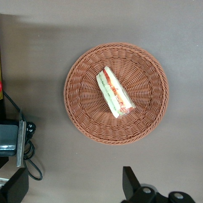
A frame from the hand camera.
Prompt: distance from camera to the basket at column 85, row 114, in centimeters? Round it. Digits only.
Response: 52

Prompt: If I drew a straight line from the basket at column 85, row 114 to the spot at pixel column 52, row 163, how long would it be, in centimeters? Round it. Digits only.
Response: 23

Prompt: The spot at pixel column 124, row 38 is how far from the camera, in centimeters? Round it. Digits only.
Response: 48

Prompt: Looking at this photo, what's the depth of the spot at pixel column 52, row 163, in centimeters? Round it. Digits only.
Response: 59

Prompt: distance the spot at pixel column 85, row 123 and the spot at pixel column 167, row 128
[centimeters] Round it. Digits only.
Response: 27

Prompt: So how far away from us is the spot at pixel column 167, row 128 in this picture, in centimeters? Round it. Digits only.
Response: 54

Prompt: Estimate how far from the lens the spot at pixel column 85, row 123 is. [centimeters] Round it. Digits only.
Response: 51

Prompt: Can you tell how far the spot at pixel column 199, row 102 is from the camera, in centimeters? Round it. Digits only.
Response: 51

